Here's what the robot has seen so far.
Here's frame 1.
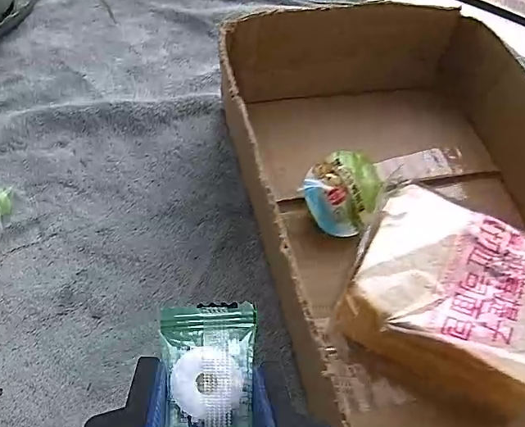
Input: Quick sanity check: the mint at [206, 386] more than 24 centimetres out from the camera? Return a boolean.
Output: false
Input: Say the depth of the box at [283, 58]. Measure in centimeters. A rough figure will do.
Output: 28
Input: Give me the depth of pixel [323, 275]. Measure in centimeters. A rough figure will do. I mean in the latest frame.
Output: 24
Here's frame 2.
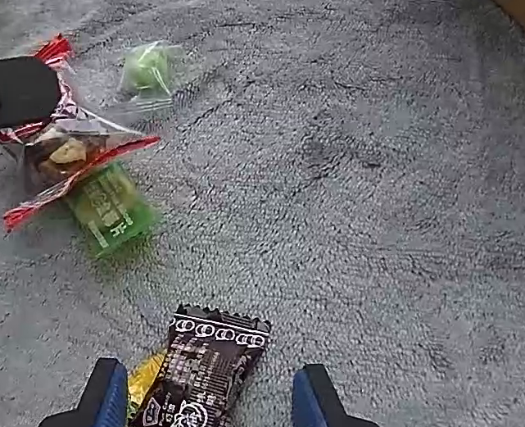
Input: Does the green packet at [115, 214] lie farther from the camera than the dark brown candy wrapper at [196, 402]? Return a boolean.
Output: true
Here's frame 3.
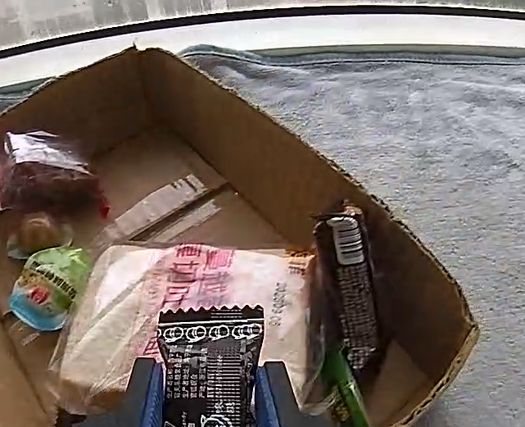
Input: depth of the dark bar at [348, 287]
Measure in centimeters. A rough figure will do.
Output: 20
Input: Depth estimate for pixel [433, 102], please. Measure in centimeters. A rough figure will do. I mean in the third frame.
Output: 35
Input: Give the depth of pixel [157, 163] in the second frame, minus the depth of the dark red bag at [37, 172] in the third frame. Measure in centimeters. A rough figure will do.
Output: -9
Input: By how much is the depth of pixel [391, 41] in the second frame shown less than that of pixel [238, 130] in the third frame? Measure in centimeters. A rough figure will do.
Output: 9
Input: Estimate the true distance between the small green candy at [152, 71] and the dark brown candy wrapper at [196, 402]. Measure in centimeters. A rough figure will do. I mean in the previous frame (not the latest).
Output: 12
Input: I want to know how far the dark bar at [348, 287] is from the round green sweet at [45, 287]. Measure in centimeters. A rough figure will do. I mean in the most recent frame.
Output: 14
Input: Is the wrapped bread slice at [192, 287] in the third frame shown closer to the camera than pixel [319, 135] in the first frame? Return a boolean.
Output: true
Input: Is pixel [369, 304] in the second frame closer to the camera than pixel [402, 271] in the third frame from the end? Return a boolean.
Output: true
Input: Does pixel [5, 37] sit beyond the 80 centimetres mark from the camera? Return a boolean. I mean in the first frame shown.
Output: false
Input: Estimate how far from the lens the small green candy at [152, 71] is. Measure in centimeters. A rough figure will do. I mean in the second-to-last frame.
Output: 18
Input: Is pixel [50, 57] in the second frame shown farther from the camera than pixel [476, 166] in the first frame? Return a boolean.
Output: false
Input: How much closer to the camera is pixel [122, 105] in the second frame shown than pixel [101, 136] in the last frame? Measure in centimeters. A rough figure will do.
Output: 13
